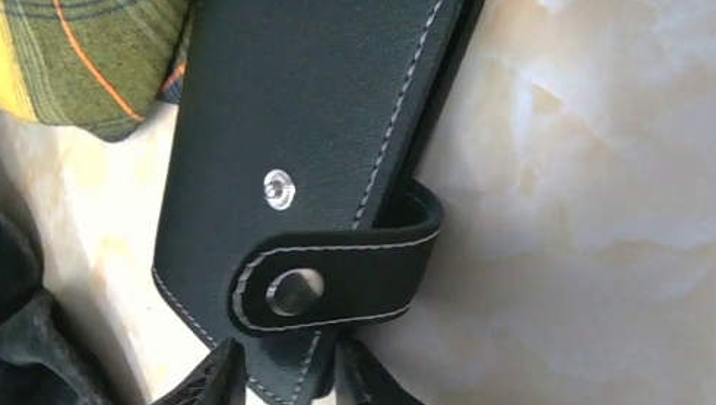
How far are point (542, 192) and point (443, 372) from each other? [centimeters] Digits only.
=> 4.4
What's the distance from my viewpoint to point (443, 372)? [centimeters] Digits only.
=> 13.4
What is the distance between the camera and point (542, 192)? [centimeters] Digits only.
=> 11.7
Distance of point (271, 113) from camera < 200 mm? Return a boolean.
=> true
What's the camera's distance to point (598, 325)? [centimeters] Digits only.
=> 11.0
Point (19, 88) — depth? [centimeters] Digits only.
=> 20.1
